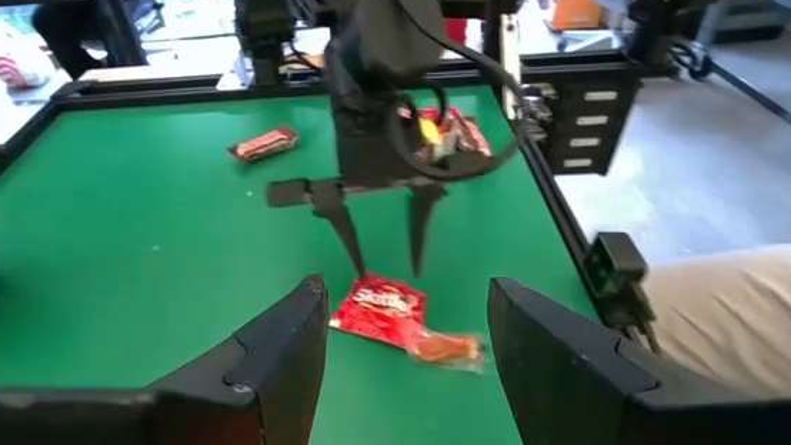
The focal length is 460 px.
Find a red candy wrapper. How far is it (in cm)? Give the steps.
Pixel: (383, 301)
Edge pixels: (346, 299), (422, 320)
Size in pixels = √((422 − 346)² + (320 − 299)²) = 79 px
Physical size ≈ 7.0 cm
Depth = focal length × physical size / size in pixels = 460 × 7.0 / 79 = 40.8 cm
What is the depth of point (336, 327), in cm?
40.6
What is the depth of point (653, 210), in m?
1.68
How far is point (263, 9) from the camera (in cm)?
65.1
